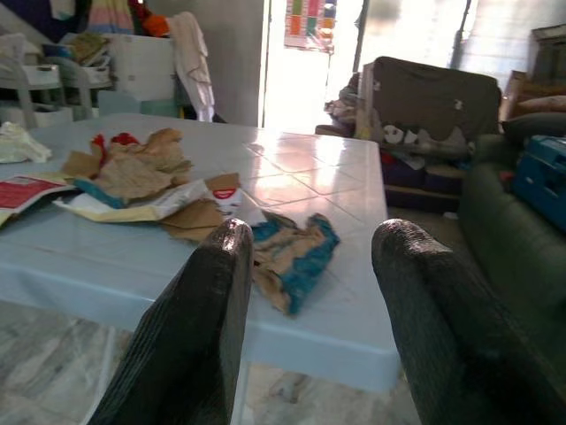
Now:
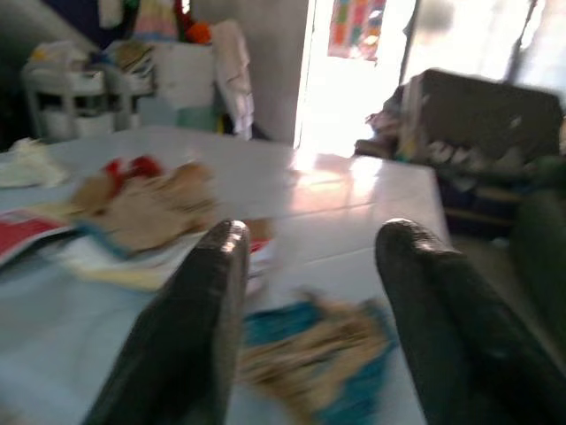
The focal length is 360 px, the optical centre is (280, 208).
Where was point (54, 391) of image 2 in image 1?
[90, 282]
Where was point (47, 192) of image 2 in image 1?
[37, 166]
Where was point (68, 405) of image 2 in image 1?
[103, 288]
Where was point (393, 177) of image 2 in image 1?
[345, 149]
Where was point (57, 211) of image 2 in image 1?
[55, 176]
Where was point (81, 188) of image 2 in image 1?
[70, 160]
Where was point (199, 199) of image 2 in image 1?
[178, 162]
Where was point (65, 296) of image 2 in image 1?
[78, 232]
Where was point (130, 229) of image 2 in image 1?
[124, 184]
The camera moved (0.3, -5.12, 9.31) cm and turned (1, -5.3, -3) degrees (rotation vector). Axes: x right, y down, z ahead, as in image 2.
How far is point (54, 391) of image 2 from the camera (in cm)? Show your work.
Match in image 1: (90, 282)
Lens distortion: small
Without the rotation = (90, 282) rotated by (-1, 5.3, 3) degrees = (127, 276)
Parallax in y = 276 - 391 = -115 px
Pixels from centre = 276 - 208 = 68 px
Depth = (focal length * move down - pixels from centre * move ahead) / parallax = (360 * (-5.12) - 68 * 9.31) / (-115) = (-1843.2 - 633.08) / (-115) = -2476.28 / (-115) = 21.5 cm
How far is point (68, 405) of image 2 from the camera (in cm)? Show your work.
Match in image 1: (103, 288)
Lens distortion: small
Without the rotation = (103, 288) rotated by (-1, 5.3, 3) degrees = (138, 283)
Parallax in y = 283 - 405 = -122 px
Pixels from centre = 283 - 208 = 75 px
Depth = (focal length * move down - pixels from centre * move ahead) / parallax = (360 * (-5.12) - 75 * 9.31) / (-122) = (-1843.2 - 698.25) / (-122) = -2541.45 / (-122) = 20.8 cm
